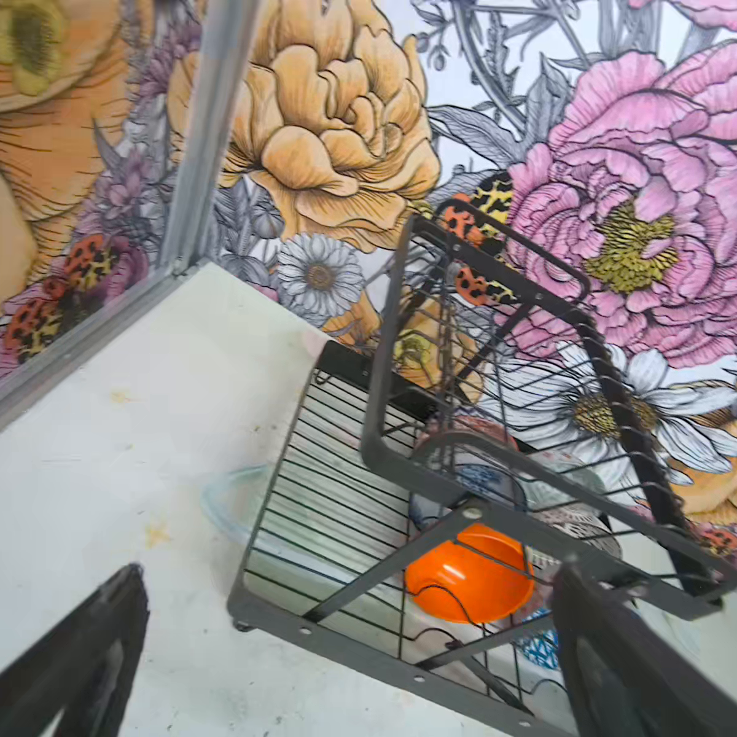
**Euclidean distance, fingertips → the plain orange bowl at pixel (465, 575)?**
35.1 centimetres

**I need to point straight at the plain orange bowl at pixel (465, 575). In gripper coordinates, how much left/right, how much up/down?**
right 10.7 centimetres; down 26.6 centimetres

